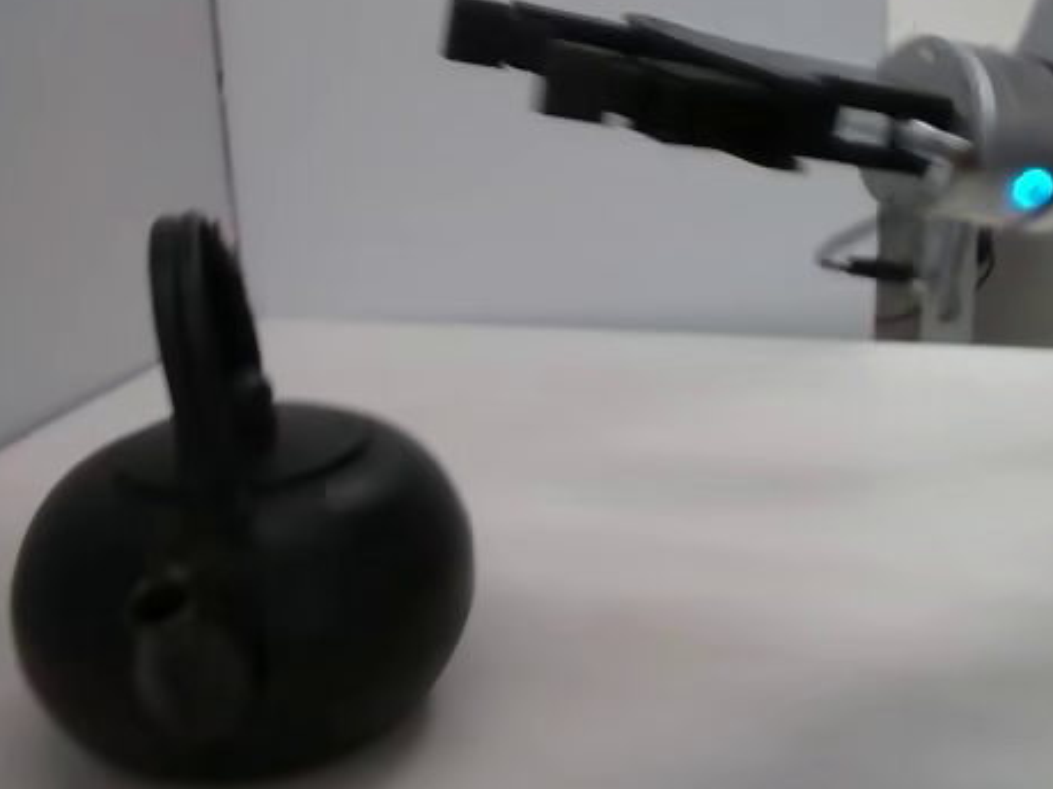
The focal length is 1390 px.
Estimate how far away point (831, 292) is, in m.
0.846
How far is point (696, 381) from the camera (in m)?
0.763
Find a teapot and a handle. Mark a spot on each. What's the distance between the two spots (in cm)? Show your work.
Teapot: at (242, 595), depth ≈ 37.5 cm
Handle: at (200, 303), depth ≈ 39.3 cm
Difference across the image ≈ 8.0 cm
Depth difference = 39.3 - 37.5 = 1.8 cm
Straight-line distance = sqrt(difference across the image^2 + depth difference^2) = sqrt(8.0^2 + 1.8^2) = 8.2 cm
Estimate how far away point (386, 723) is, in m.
0.420
